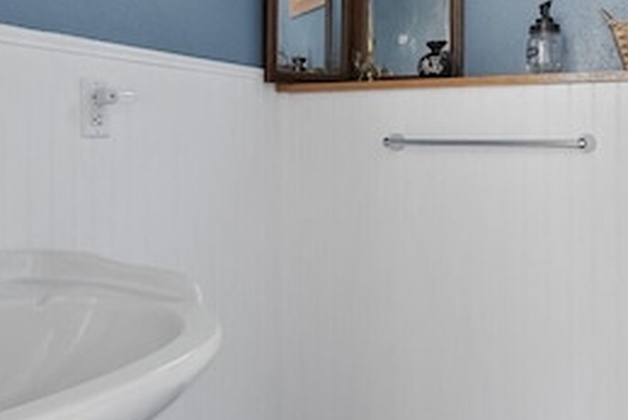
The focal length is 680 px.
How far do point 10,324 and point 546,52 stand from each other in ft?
5.11

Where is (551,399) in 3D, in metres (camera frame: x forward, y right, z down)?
(1.73, 0.58, 0.45)

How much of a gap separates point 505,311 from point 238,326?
2.26 feet

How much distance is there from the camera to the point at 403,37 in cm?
209

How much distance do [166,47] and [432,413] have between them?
1174mm

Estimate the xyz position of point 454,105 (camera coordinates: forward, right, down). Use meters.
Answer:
(1.76, 0.36, -0.27)

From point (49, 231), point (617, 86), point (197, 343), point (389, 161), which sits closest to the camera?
point (197, 343)

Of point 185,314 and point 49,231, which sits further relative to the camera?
point 49,231

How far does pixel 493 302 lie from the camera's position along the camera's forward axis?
5.80 ft

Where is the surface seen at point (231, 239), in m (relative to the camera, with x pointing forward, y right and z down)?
(1.79, -0.22, 0.07)

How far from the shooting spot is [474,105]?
173 cm

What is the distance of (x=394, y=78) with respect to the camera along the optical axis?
1.93 meters

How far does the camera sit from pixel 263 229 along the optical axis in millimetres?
1921

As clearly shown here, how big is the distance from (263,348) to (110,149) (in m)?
0.80

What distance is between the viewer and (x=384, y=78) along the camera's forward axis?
2005 mm

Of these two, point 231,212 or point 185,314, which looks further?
point 231,212

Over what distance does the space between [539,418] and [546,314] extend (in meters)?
0.26

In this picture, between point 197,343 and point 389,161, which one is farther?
point 389,161

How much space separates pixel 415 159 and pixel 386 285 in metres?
0.36

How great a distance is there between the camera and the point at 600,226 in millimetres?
1630

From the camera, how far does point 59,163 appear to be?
128cm

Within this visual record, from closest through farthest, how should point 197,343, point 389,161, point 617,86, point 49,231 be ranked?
point 197,343, point 49,231, point 617,86, point 389,161

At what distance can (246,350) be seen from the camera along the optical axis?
6.14ft
